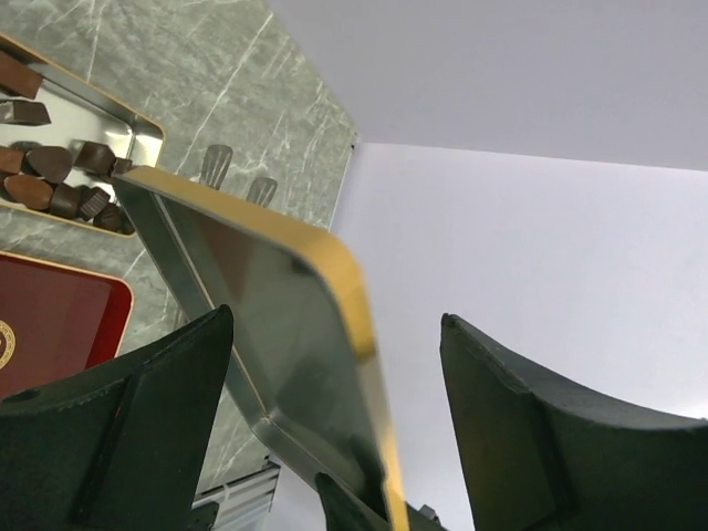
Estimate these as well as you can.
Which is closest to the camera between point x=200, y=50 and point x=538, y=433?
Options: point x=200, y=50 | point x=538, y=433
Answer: point x=538, y=433
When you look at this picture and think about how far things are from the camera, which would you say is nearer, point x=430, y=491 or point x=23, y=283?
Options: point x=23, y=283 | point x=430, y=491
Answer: point x=23, y=283
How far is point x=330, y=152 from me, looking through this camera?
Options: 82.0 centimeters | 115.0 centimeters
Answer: 82.0 centimeters
